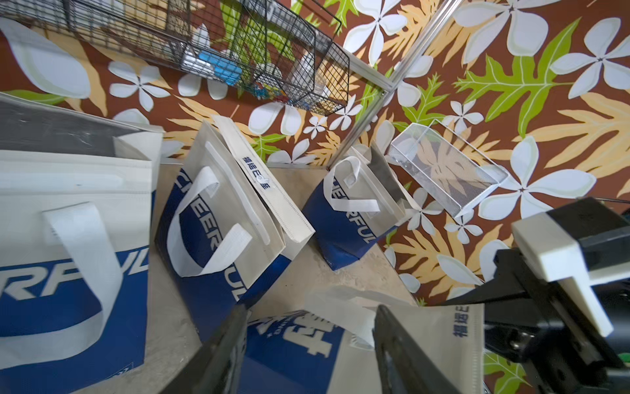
(1) Distance between end-effector fingertips and the blue-and-white takeout bag @ (77, 175)?
(a) 288 mm
(b) 196 mm
Solution: (b)
